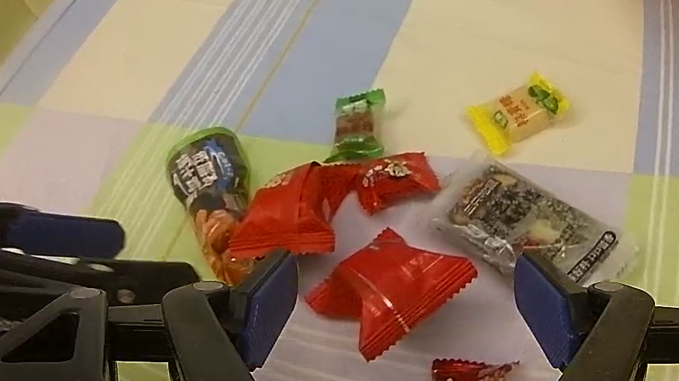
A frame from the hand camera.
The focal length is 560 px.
From the viewpoint of someone looking out from the camera, is the yellow candy at (519,110) on their left or right?
a. left
b. right
Answer:
b
Numbering the items starting from the image's right edge, which gets number 1, the green candy at (357,125) or the grey packet at (533,220)?
a. the grey packet
b. the green candy
Answer:
a
Would pulling the grey packet at (533,220) toward the green candy at (357,125) mean dragging it to the left in the image?
a. yes
b. no
Answer:
a
